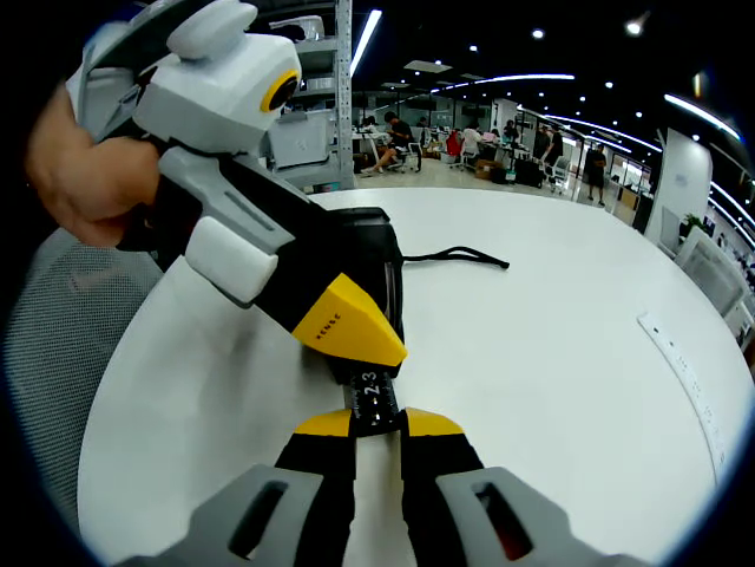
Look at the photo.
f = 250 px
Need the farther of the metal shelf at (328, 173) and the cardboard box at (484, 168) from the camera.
the cardboard box
